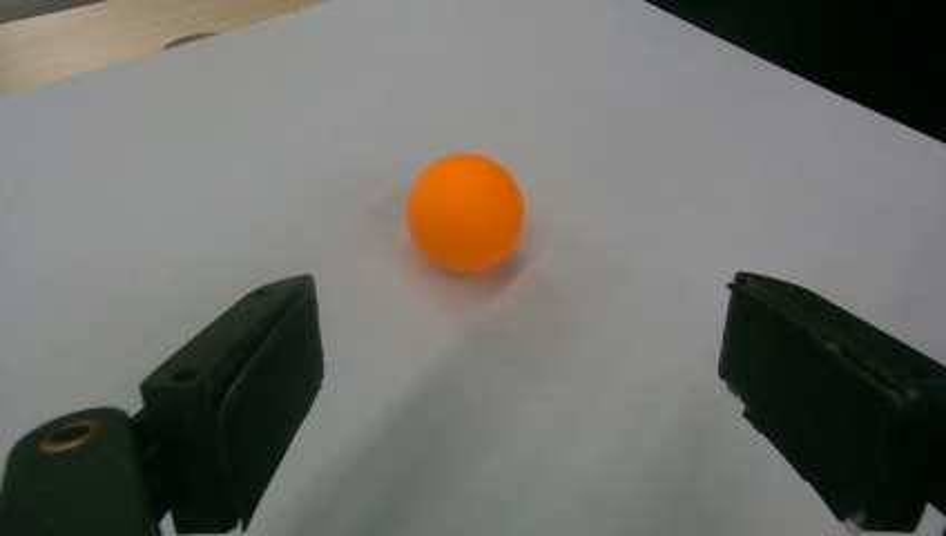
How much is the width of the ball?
3.8cm
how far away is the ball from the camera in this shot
14.9cm
